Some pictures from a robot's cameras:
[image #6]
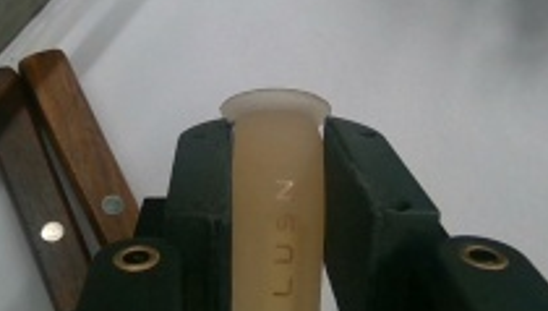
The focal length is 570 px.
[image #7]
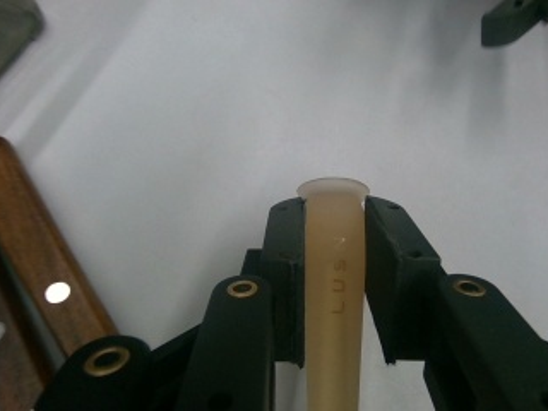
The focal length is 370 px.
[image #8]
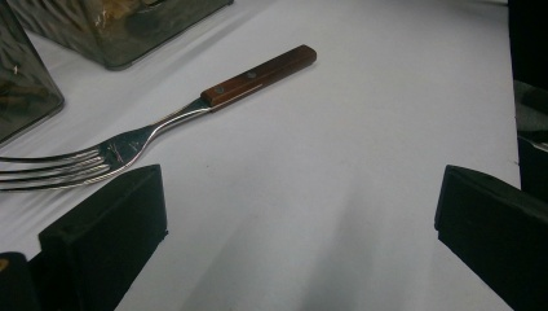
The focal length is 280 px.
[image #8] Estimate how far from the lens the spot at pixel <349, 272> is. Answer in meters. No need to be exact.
approx. 0.13 m
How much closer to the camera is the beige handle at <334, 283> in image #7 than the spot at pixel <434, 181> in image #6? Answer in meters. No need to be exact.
0.11 m
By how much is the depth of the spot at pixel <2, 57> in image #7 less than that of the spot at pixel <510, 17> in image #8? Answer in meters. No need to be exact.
0.19 m
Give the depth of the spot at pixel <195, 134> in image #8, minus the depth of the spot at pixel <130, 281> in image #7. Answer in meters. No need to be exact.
0.04 m
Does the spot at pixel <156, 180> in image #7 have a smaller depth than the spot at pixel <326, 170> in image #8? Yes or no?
yes
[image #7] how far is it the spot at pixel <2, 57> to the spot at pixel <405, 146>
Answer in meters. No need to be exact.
approx. 0.16 m
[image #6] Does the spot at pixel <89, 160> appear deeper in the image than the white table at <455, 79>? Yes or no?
no
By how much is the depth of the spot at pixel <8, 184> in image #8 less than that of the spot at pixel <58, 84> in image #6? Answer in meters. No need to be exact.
0.04 m
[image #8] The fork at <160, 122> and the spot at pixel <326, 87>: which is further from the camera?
the spot at pixel <326, 87>
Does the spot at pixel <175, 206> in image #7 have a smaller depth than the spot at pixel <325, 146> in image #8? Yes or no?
yes
